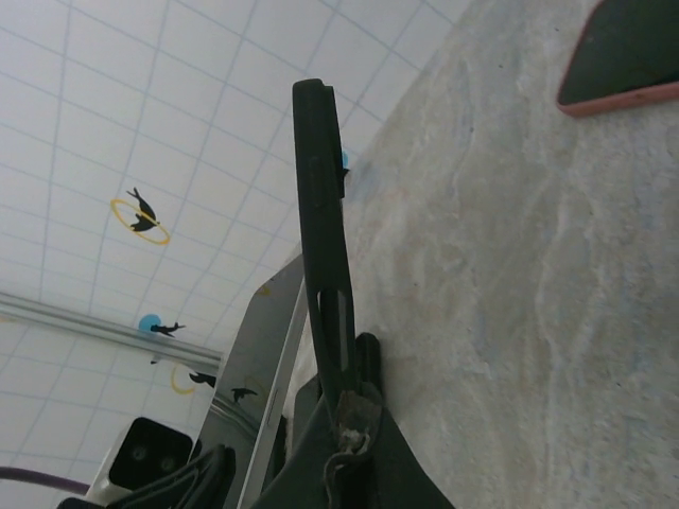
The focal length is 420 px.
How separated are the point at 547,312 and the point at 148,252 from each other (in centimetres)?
68.1

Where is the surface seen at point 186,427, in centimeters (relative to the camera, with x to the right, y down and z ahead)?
(-32.3, 35.5, 84.6)

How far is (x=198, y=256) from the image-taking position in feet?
2.391

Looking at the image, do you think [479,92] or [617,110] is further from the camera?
[479,92]

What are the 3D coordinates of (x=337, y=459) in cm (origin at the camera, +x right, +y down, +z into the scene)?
(-0.1, 3.4, 6.8)

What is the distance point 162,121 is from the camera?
1.796ft

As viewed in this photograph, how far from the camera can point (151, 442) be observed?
0.805 ft

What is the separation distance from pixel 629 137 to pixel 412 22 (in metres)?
0.332

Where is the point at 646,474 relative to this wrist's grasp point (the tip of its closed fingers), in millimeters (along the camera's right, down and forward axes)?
(108, 45, 55)

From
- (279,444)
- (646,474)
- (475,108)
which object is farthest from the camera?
(279,444)

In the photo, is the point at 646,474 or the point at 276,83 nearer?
the point at 646,474

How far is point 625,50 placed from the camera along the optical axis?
0.211 meters

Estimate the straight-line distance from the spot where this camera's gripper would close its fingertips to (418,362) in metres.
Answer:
0.206

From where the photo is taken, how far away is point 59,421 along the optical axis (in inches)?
29.23

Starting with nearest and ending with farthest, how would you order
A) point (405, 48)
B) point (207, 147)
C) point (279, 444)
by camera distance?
point (279, 444) → point (405, 48) → point (207, 147)

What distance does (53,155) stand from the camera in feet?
1.911

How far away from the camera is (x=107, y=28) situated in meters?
0.465

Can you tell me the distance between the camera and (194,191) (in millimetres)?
629

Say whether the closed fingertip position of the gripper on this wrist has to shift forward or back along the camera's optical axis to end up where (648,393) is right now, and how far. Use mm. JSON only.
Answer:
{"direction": "forward", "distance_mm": 63}

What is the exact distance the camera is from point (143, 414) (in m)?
0.821

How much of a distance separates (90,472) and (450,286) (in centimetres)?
76.4

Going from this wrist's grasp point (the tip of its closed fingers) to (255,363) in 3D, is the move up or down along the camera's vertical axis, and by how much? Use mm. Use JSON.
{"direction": "down", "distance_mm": 19}

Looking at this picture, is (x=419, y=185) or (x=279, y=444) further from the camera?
(x=279, y=444)

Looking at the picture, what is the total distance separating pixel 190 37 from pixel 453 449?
49.3cm

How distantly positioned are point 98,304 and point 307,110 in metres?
0.867

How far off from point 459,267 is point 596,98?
0.418 ft

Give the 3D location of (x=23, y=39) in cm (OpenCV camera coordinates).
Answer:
(-36.9, -24.8, 47.4)
